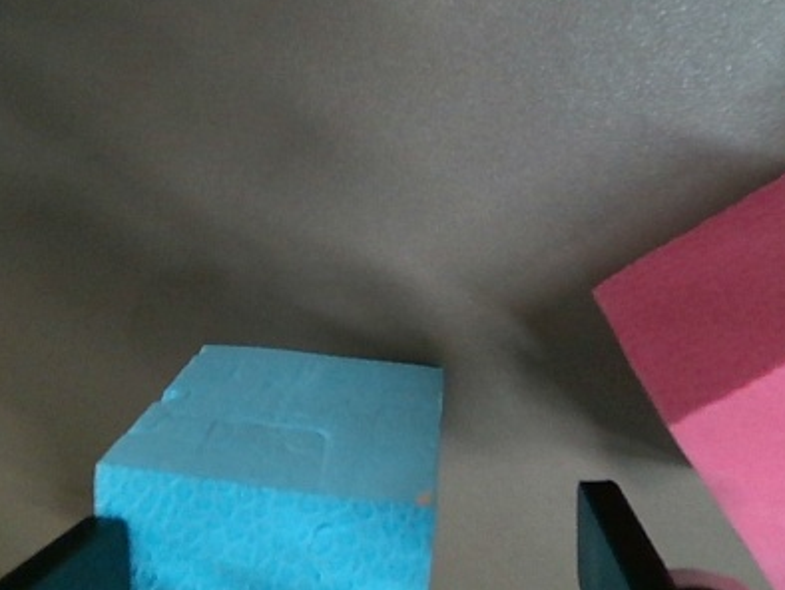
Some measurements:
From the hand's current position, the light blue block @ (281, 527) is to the left.
